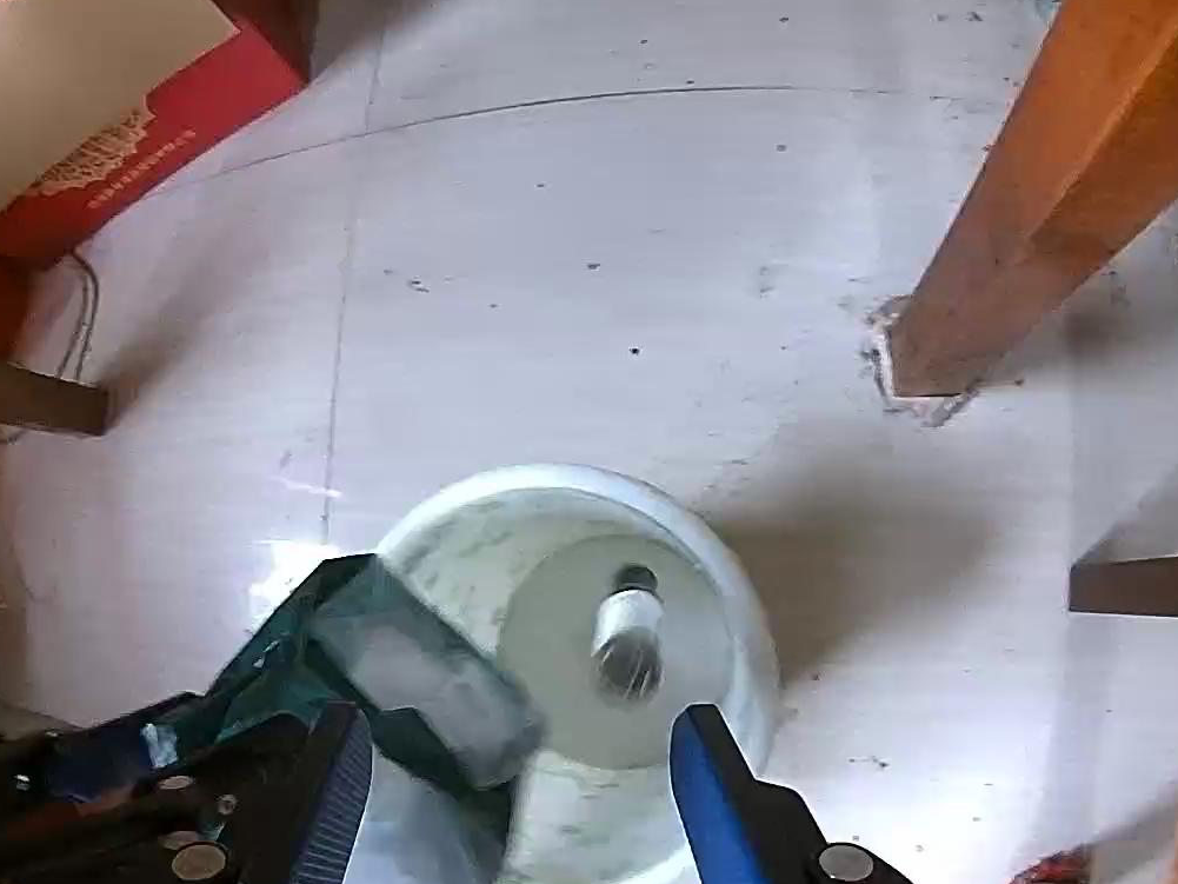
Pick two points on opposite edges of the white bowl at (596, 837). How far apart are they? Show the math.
Real size ≈ 17.9 cm
Opposite edges: (531, 465), (669, 881)
Size in pixels = √((669 − 531)² + (881 − 465)²) = 438 px
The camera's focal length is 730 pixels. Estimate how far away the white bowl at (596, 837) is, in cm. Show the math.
Distance = focal length × real size ÷ size in pixels = 730 × 17.9 ÷ 438 = 29.8 cm
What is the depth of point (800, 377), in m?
0.423
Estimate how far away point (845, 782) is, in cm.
40.7
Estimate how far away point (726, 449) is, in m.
0.436
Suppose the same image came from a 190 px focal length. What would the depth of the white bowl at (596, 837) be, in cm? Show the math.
Distance = focal length × real size ÷ size in pixels = 190 × 17.9 ÷ 438 = 7.8 cm
